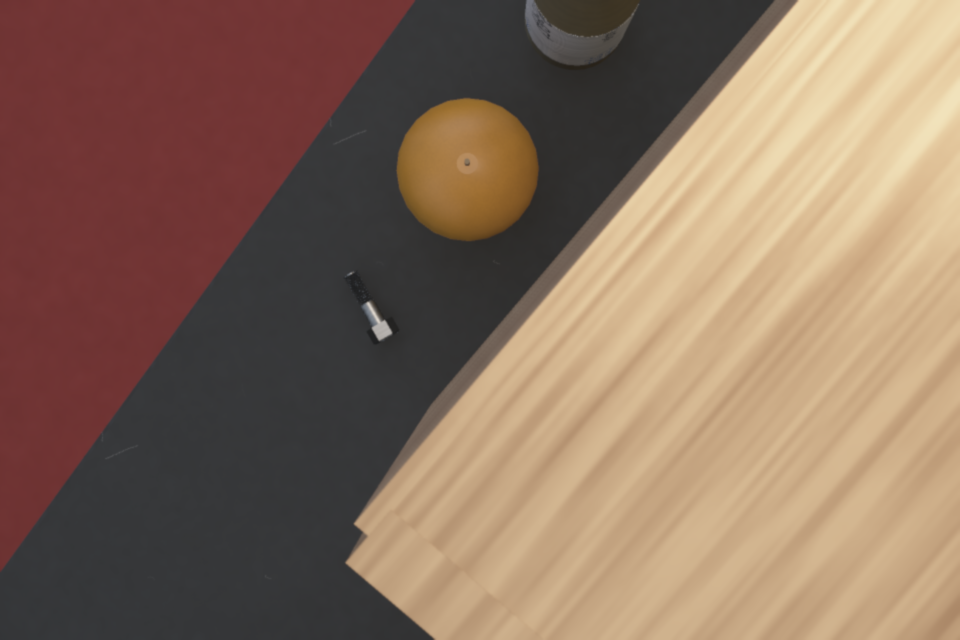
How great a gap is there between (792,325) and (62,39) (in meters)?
1.467

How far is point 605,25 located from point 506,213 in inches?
4.11

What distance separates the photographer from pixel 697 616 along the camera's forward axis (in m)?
0.307

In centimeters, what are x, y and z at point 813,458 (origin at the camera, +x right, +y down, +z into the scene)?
(6.2, 2.6, 30.7)

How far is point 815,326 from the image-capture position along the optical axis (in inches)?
12.10

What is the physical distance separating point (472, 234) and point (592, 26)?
118 mm

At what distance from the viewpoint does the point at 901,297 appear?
0.307m

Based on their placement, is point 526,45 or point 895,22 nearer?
point 895,22

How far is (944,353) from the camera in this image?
12.10 inches

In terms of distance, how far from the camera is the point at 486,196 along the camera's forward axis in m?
0.740

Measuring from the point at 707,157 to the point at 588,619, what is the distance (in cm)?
8.9

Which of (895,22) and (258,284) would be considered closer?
(895,22)

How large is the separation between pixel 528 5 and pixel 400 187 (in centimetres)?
10.2

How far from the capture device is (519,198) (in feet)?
2.461

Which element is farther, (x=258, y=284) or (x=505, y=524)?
(x=258, y=284)

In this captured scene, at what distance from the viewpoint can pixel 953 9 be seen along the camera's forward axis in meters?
0.308

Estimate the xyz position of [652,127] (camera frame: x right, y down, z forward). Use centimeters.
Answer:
(8.4, -9.4, 79.8)

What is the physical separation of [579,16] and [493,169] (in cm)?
8.8

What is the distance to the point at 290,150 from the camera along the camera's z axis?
1.663 m

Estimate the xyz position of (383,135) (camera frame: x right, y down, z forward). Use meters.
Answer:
(-0.047, -0.090, 0.798)

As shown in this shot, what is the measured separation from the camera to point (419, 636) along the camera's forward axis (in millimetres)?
796
